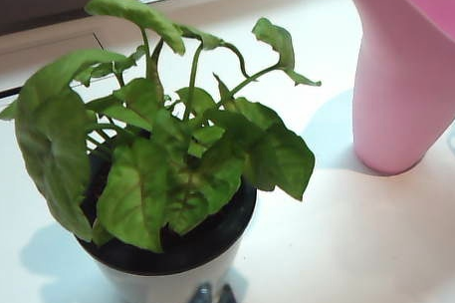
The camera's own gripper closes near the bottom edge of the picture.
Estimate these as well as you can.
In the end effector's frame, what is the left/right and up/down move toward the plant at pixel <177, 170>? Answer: 3.7cm to the left, 6.5cm down
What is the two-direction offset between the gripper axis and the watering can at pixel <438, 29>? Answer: 14.3cm to the right, 2.9cm down
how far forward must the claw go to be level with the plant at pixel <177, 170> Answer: approximately 13.8cm
